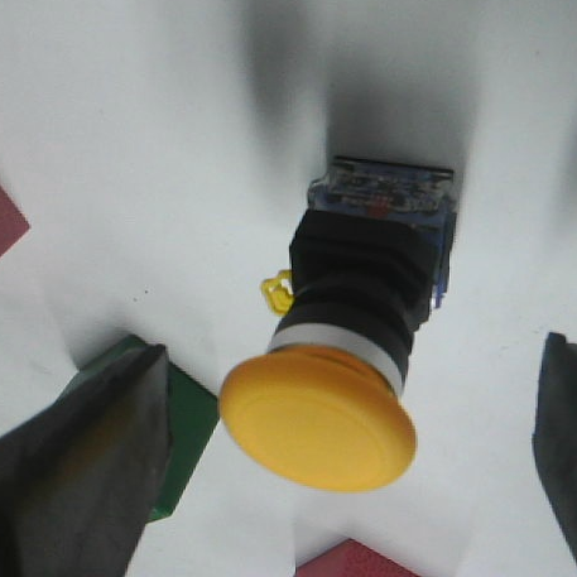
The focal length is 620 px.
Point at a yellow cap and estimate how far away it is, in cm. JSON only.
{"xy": [312, 412], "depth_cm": 10.3}
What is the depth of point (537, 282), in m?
0.169
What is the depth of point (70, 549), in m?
0.077
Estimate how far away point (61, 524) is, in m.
0.075
